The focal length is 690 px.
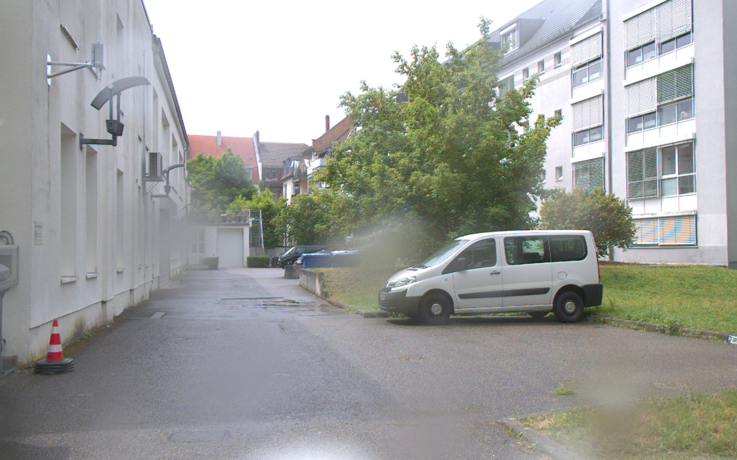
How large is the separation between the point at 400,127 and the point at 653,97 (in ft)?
45.2

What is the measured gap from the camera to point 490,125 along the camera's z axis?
2157 cm

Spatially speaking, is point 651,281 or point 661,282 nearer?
point 661,282

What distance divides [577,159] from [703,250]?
9.65 meters

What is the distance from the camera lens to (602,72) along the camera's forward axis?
35.1 metres

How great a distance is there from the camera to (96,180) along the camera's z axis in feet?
43.5

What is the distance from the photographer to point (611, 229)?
29.1 meters

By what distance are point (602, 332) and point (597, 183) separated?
66.3 feet

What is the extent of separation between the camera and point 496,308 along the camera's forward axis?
1462 cm

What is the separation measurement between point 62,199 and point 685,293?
1627 cm

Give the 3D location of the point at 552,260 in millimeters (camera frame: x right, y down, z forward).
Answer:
(3965, 627, 14872)

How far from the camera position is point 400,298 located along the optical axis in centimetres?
1433

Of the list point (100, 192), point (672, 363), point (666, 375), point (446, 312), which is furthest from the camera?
point (446, 312)

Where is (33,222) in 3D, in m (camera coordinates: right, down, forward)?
(-4.22, -0.09, 8.67)

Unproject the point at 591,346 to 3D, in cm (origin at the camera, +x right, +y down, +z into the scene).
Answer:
(329, 164, 1018)

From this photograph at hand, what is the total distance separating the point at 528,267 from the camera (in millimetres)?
14768

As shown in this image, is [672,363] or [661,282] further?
[661,282]

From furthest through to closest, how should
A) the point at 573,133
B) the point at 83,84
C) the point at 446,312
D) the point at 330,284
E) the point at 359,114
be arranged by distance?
1. the point at 573,133
2. the point at 359,114
3. the point at 330,284
4. the point at 446,312
5. the point at 83,84

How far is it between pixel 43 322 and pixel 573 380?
6.48m

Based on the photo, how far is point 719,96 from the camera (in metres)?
28.1

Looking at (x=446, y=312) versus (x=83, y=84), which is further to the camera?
(x=446, y=312)

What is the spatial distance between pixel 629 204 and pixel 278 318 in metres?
19.0

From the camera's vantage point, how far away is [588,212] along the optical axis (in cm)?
2891
